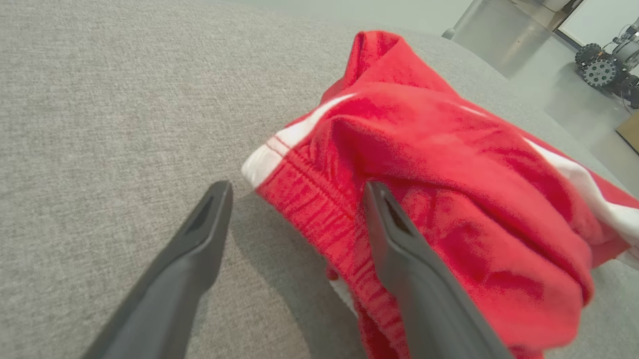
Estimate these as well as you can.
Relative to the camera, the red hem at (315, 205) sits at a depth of 106 mm.
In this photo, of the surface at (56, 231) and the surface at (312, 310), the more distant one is the surface at (312, 310).
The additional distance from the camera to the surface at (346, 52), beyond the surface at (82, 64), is 144 mm.
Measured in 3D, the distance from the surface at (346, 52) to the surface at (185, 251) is 263 mm.
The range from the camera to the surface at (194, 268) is 75 mm.
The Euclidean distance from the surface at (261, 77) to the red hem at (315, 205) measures 132 mm.
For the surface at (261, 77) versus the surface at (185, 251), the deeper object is the surface at (261, 77).
